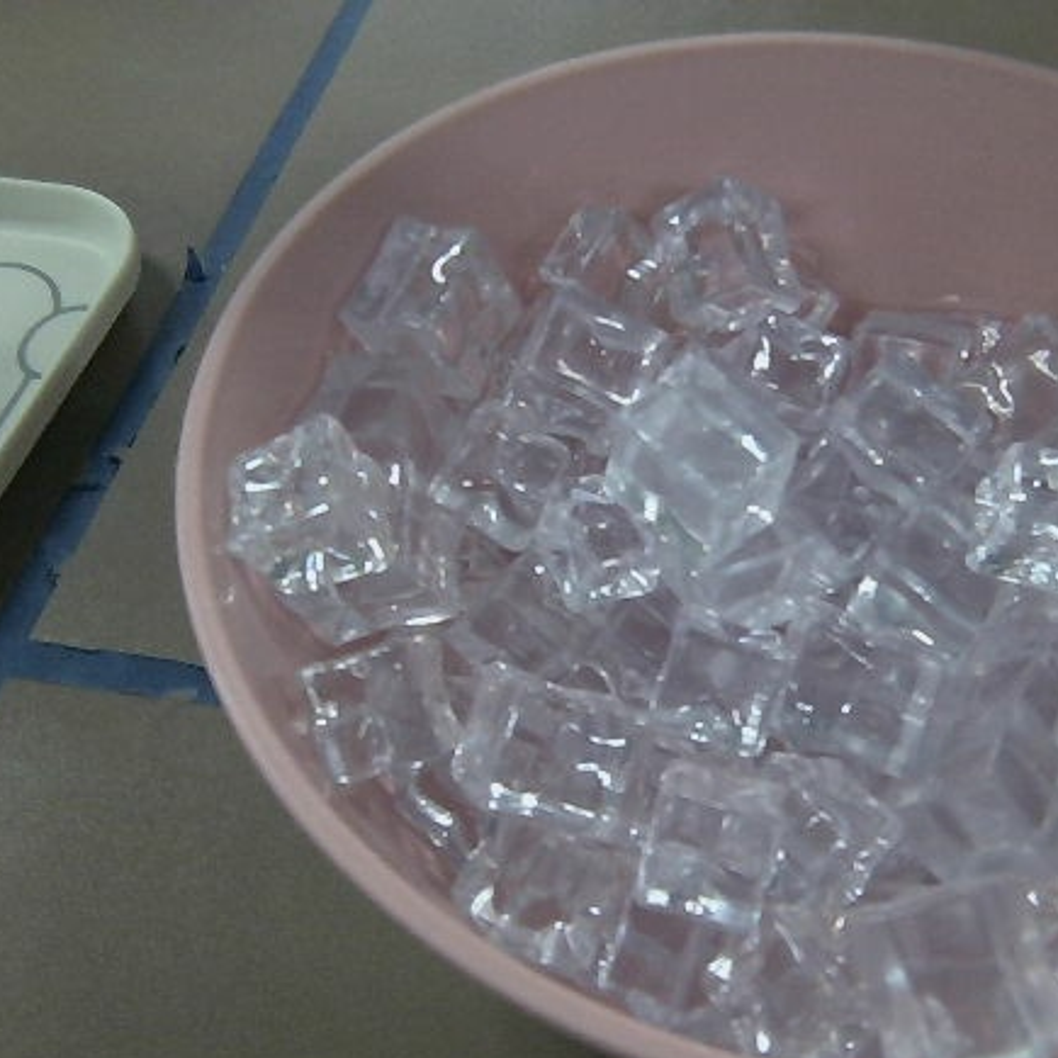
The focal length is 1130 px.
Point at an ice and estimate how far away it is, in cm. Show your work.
Pixel: (322, 521)
Edges: (282, 433), (374, 632)
Apparent span = sqrt((374 - 282)^2 + (632 - 433)^2) = 219 px
Actual span ≈ 3.4 cm
Distance = focal length * actual span / apparent span = 1130 * 3.4 / 219 = 17.5 cm
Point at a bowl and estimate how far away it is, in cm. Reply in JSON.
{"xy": [944, 176], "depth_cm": 23.9}
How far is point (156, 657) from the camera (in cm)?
25.3
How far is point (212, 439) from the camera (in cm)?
16.6
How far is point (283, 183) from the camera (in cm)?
35.0
